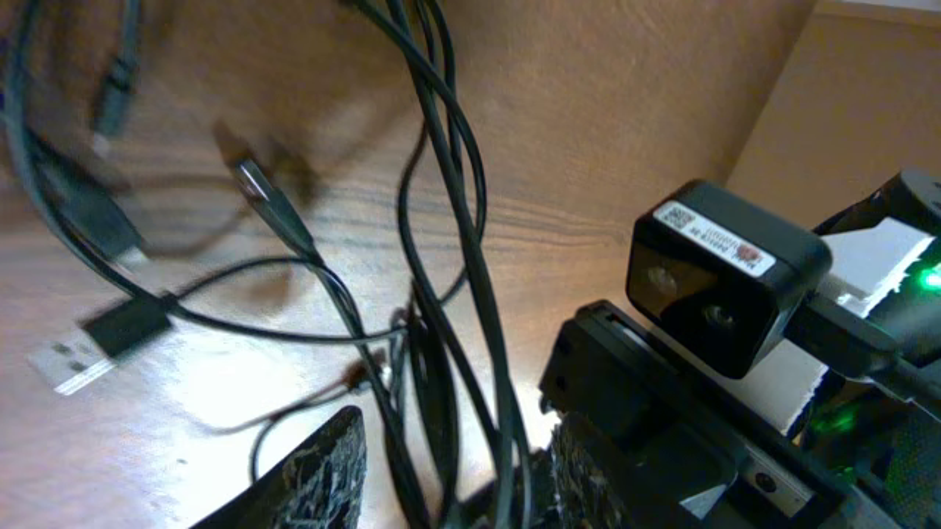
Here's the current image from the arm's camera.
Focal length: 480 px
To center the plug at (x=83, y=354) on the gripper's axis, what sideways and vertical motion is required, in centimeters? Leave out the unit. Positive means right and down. -12.6, 2.2
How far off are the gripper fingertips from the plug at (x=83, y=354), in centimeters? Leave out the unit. 13.8
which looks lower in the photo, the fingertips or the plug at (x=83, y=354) the fingertips
